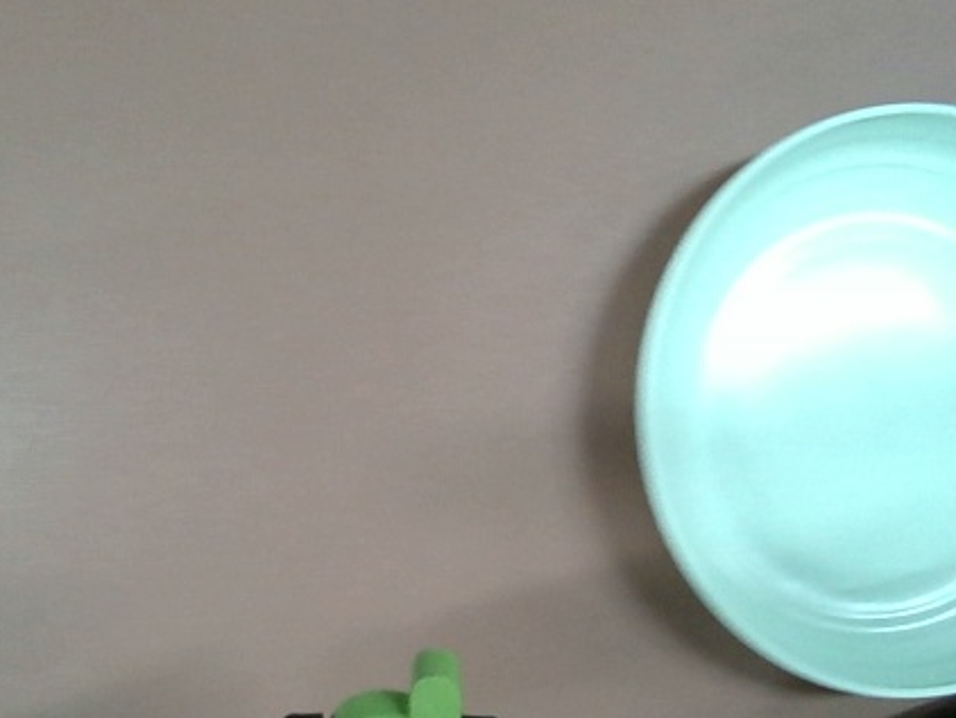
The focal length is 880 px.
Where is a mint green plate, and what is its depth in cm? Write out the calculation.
Location: (902, 352)
Edge pixels: (899, 105), (899, 696)
Size in the image = 696 - 105 = 591 px
True size ≈ 19.7 cm
Depth = focal length · true size / size in the image = 880 · 19.7 / 591 = 29.3 cm
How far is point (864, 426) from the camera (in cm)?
31.1
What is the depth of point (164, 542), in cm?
28.6
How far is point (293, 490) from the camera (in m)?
0.291
